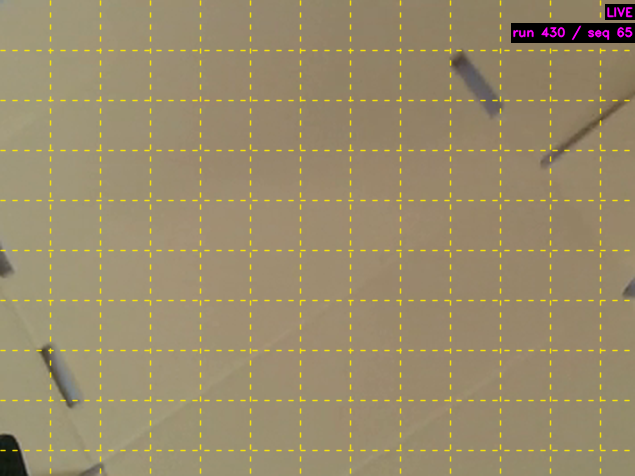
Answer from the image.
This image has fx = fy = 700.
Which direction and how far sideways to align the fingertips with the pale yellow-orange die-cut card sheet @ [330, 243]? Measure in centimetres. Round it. 1 to the left
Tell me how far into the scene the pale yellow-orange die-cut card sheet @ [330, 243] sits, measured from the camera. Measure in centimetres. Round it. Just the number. 20
